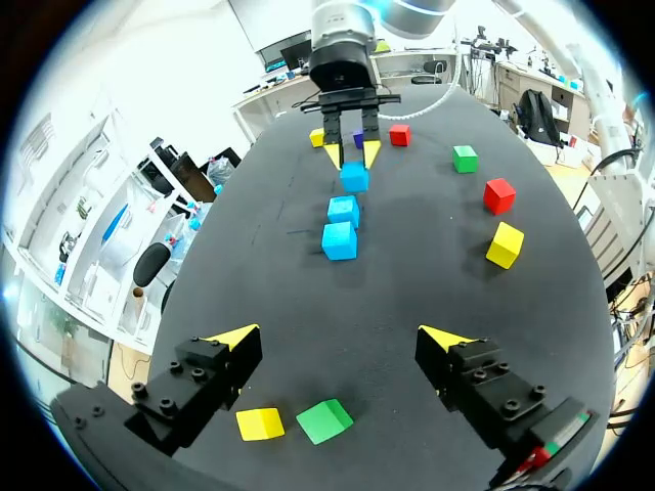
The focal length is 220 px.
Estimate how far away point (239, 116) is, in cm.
226.6
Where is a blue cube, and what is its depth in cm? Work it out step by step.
Position in the image: (340, 235)
Edge pixels: (338, 223), (340, 258)
Size in the image = sqrt((340 - 338)^2 + (258 - 223)^2) = 35 px
Physical size ≈ 3.9 cm
Depth = focal length * physical size / size in the image = 220 * 3.9 / 35 = 24.5 cm
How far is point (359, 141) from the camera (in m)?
0.355
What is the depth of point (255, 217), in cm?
34.1
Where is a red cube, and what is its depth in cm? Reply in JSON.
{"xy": [498, 193], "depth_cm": 19.0}
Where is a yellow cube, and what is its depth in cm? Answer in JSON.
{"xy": [508, 239], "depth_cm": 15.9}
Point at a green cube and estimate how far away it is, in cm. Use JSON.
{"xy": [465, 158], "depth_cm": 24.2}
